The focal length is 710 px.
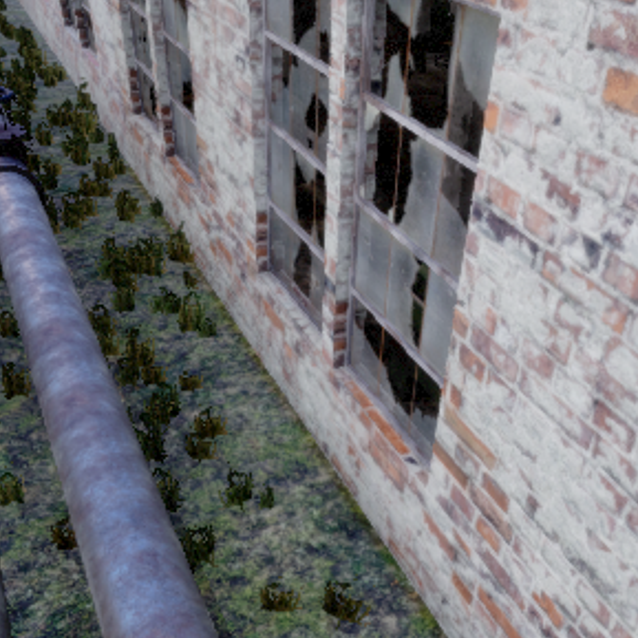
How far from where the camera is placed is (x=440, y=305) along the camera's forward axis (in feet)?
24.5

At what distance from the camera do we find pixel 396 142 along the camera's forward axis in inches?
632

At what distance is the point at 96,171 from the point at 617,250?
1155cm

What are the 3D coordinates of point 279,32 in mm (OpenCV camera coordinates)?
(-271, -2522, 7042)

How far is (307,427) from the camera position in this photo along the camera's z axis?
295 inches

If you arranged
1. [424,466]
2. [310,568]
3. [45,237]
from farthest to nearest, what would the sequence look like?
[45,237] → [310,568] → [424,466]

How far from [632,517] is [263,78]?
5.47 m

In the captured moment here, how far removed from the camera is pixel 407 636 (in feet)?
17.2

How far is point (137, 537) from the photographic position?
452cm

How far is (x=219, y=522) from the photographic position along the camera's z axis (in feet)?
20.9

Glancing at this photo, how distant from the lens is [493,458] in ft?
13.9

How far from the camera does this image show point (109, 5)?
12.6 meters

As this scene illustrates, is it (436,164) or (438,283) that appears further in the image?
(436,164)

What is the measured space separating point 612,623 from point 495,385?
59.2 inches

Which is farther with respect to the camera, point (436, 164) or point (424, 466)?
point (436, 164)

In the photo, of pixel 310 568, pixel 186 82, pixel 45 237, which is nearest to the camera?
pixel 310 568

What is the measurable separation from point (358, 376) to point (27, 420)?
3455 mm

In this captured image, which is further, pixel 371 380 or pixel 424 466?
pixel 371 380

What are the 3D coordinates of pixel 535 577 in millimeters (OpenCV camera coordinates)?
(1317, 1577, 3981)

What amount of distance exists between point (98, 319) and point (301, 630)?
481cm

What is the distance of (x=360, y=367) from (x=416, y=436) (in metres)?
1.07

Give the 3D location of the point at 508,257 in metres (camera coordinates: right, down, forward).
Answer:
(1.04, -0.32, 3.80)

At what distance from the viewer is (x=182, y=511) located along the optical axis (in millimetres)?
6477
